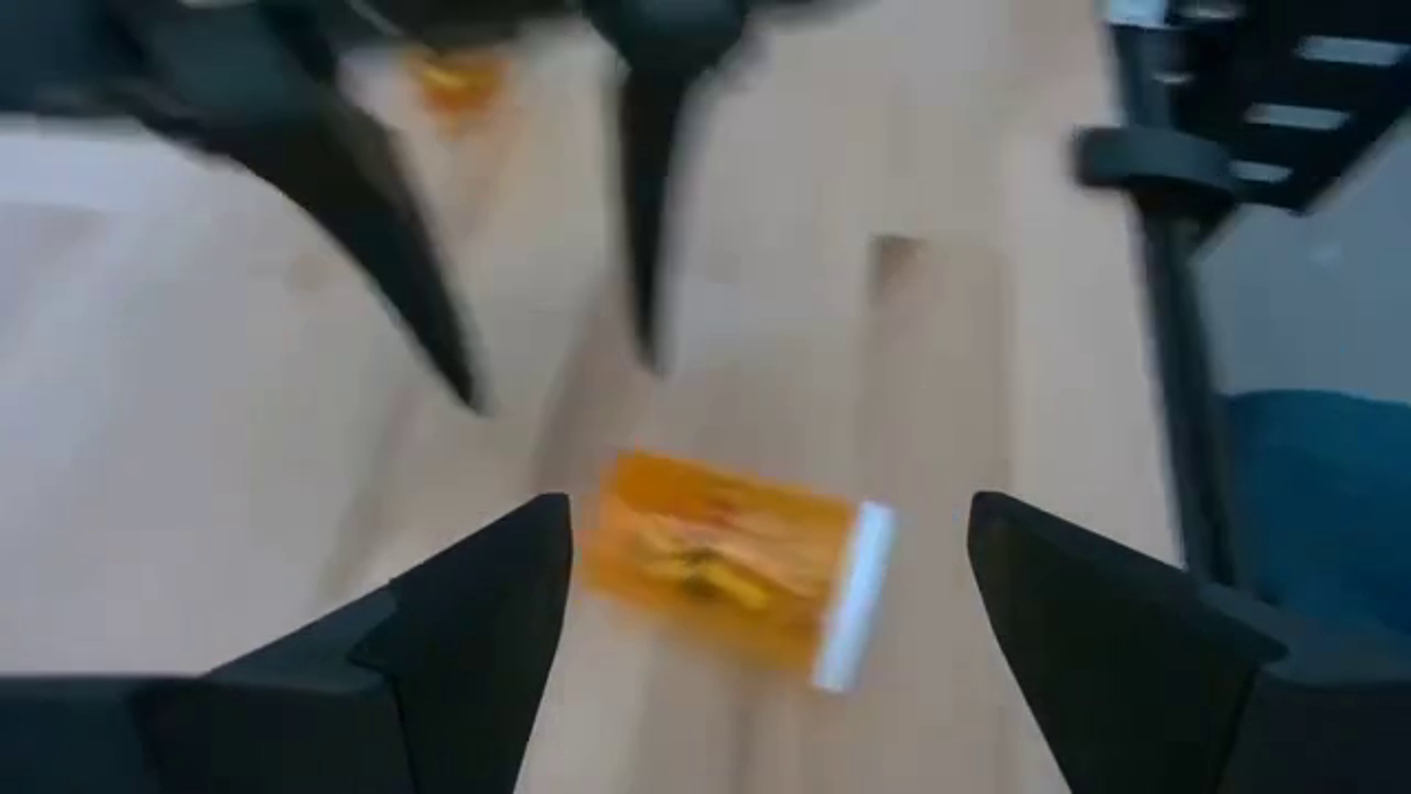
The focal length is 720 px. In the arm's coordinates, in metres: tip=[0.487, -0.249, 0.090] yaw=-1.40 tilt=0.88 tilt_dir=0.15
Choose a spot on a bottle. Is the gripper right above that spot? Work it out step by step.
Bottle: pixel (717, 550)
Spot straight below the gripper: (745, 647)
Gap right in the picture: about -0.007 m
Gap up in the picture: about 0.025 m
Picture right, in the arm's axes = (cos(yaw), sin(yaw)) = (cos(-1.40), sin(-1.40)) = (0.170, -0.985)
Picture up, in the arm's axes = (-sin(yaw), cos(yaw)) = (0.985, 0.170)
Move = gap right * picture right + gap up * picture up = -0.007 * (0.170, -0.985) + 0.025 * (0.985, 0.170) = (0.023, 0.011) m
Goal = tip + move = (0.487, -0.249) + (0.023, 0.011) = (0.510, -0.238) m
Distance to move = sqrt(0.023^2 + 0.011^2) = 0.025 m
Lined up (within 0.02 m)? 0.025 >= 0.02, so no
